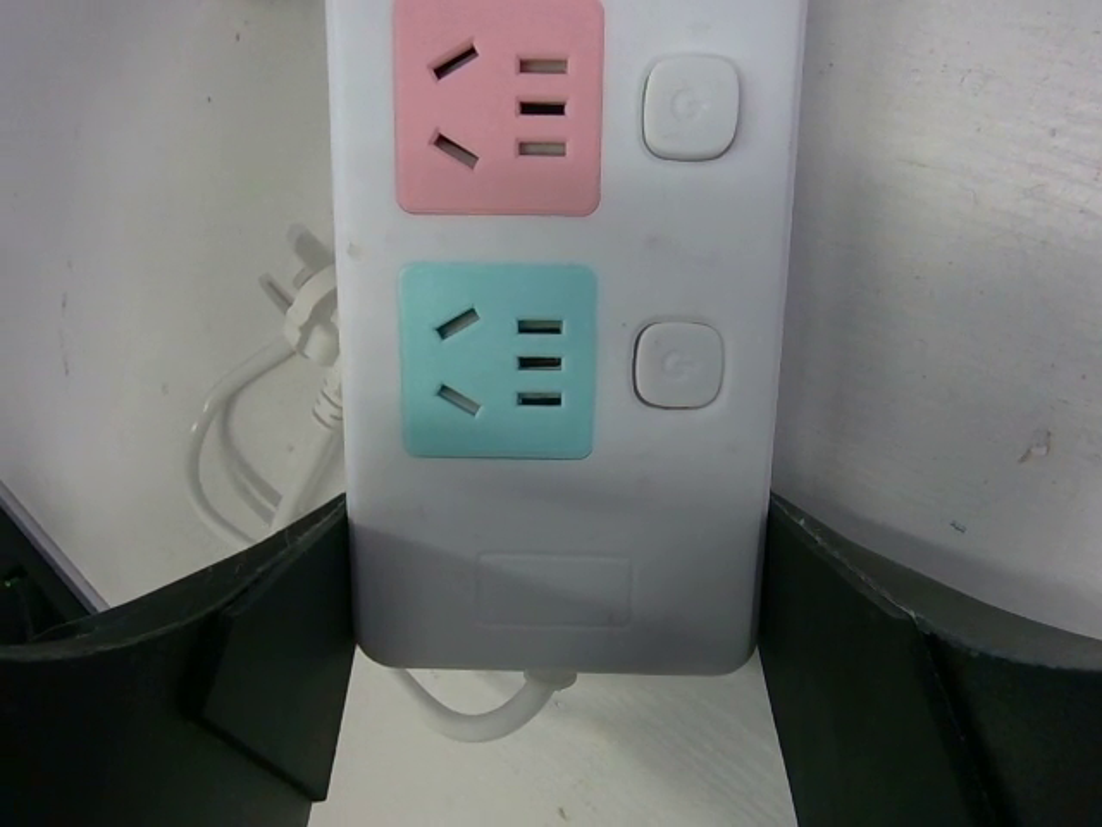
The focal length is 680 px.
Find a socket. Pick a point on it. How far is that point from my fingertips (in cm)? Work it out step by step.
Where the fingertips would meet: at (558, 506), depth ~ 14.9 cm
Socket: at (500, 336), depth ~ 11.7 cm
Ahead = object depth - fingertip depth = 11.7 - 14.9 = -3.2 cm
Right of the fingertips ~ -1.0 cm
Down from the fingertips ~ -3.3 cm
Straight-line distance = sqrt(ahead**2 + right**2 + down**2) = sqrt((-3.2)**2 + (-1.0)**2 + (-3.3)**2) = 4.7 cm
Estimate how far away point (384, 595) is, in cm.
12.4
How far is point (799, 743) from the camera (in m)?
0.112
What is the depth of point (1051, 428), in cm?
11.8
